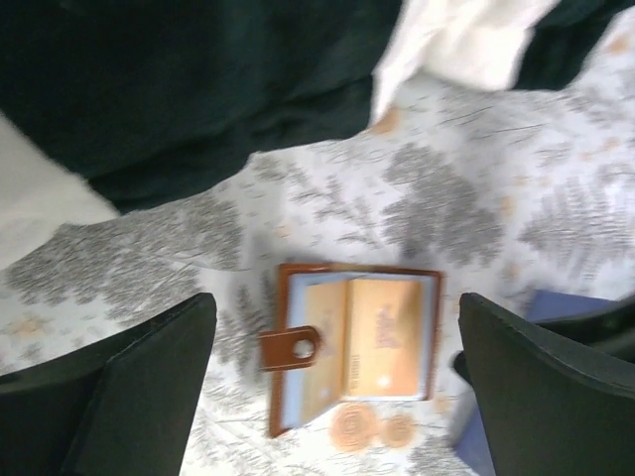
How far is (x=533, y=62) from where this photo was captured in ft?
0.911

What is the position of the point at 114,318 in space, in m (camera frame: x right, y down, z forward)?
(-0.123, 0.050, 0.267)

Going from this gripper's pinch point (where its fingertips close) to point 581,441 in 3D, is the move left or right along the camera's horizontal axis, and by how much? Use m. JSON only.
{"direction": "right", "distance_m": 0.038}

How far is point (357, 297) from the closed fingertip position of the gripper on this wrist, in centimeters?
15.8

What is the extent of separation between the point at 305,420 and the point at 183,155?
7.25 inches

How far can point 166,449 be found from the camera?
108mm

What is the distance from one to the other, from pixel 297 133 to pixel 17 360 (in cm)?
20.5

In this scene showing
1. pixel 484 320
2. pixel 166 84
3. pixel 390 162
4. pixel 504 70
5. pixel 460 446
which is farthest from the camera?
pixel 460 446

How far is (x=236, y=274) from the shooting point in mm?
290

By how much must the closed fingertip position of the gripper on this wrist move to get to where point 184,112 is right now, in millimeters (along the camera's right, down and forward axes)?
(-57, -67, 12)

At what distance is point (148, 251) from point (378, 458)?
0.233 metres

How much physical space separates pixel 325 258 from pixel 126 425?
0.228 meters

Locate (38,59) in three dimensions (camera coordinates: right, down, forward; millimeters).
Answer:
(-73, -47, 117)

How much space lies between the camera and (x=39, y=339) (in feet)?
0.836

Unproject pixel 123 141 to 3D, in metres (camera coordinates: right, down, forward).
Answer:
(-0.070, -0.035, 0.159)

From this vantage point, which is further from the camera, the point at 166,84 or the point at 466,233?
the point at 466,233

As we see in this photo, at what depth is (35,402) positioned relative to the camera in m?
0.064

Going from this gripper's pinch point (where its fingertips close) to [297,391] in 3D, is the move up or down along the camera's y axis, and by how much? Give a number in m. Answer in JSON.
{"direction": "down", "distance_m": 0.077}

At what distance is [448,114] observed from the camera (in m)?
0.342

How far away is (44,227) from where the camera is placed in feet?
0.633

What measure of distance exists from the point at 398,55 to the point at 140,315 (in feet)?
0.703

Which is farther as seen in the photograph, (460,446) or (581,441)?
(460,446)

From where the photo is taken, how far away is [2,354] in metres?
0.249

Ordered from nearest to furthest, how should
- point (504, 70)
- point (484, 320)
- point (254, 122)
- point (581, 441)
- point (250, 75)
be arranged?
1. point (581, 441)
2. point (484, 320)
3. point (250, 75)
4. point (254, 122)
5. point (504, 70)

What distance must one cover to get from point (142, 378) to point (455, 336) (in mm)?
303

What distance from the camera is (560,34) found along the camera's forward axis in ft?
0.878

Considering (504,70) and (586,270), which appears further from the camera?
(586,270)
